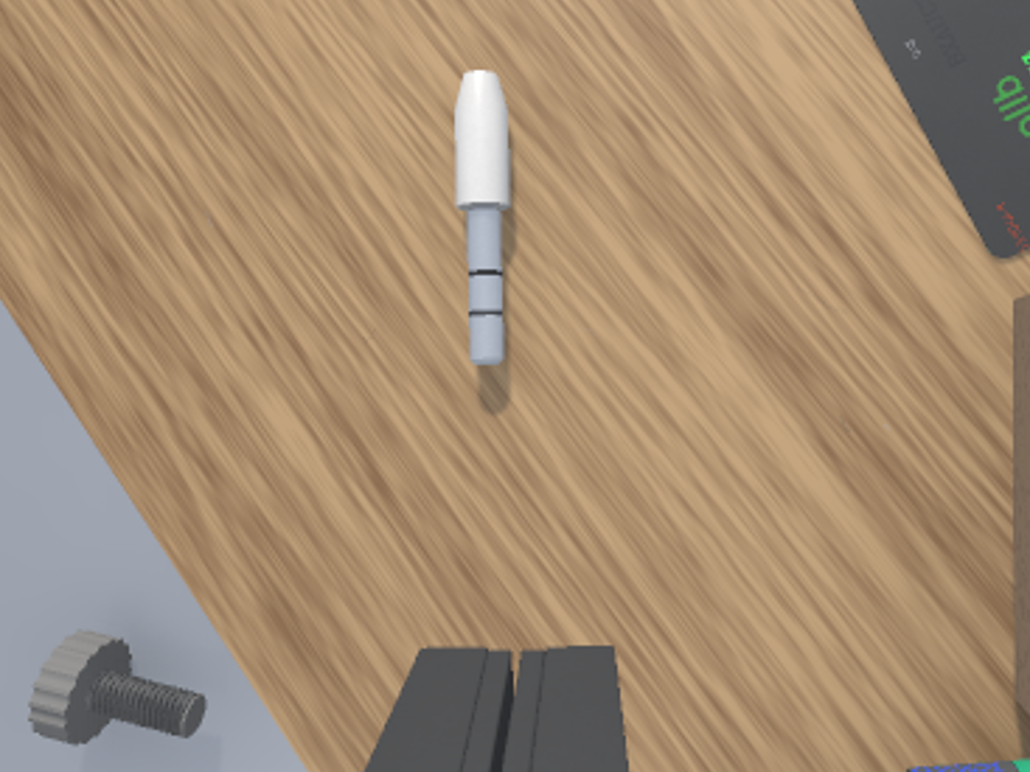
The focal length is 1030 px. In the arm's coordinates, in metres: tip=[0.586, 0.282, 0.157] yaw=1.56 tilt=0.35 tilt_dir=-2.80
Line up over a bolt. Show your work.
Bolt: pixel (105, 691)
Spot straight below the gripper: (638, 565)
Offset right in the picture ≈ -0.098 m
Offset up in the picture ≈ -0.021 m
Picture right, in the arm's axes = (cos(yaw), sin(yaw)) = (cos(1.56), sin(1.56)) = (0.011, 1.000)
Picture up, in the arm's axes = (-sin(yaw), cos(yaw)) = (-1.000, 0.011)
Move = offset right · picture right + offset up · picture up = -0.098 · (0.011, 1.000) + (-0.021) · (-1.000, 0.011) = (0.020, -0.098) m
Target = tip + move = (0.586, 0.282) + (0.020, -0.098) = (0.606, 0.184) m
Length of the move = √(0.020² + (-0.098)²) = 0.100 m
Lined up already (within 0.02 m)? 0.100 ≥ 0.02, so no
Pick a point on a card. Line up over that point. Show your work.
Card: pixel (1025, 1)
Spot straight below the gripper: (638, 565)
Offset right in the picture ≈ 0.074 m
Offset up in the picture ≈ 0.103 m
Picture right, in the arm's axes = (cos(yaw), sin(yaw)) = (cos(1.56), sin(1.56)) = (0.011, 1.000)
Picture up, in the arm's axes = (-sin(yaw), cos(yaw)) = (-1.000, 0.011)
Move = offset right · picture right + offset up · picture up = 0.074 · (0.011, 1.000) + 0.103 · (-1.000, 0.011) = (-0.102, 0.075) m
Target = tip + move = (0.586, 0.282) + (-0.102, 0.075) = (0.484, 0.357) m
Length of the move = √((-0.102)² + 0.075²) = 0.127 m
Lined up already (within 0.02 m)? 0.127 ≥ 0.02, so no
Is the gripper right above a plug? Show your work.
Plug: pixel (484, 206)
Spot straight below the gripper: (638, 565)
Offset right in the picture ≈ -0.028 m
Offset up in the picture ≈ 0.068 m
Picture right, in the arm's axes = (cos(yaw), sin(yaw)) = (cos(1.56), sin(1.56)) = (0.011, 1.000)
Picture up, in the arm's axes = (-sin(yaw), cos(yaw)) = (-1.000, 0.011)
Move = offset right · picture right + offset up · picture up = -0.028 · (0.011, 1.000) + 0.068 · (-1.000, 0.011) = (-0.068, -0.027) m
Target = tip + move = (0.586, 0.282) + (-0.068, -0.027) = (0.518, 0.255) m
Length of the move = √((-0.068)² + (-0.027)²) = 0.073 m
Lined up (within 0.02 m)? 0.073 ≥ 0.02, so no
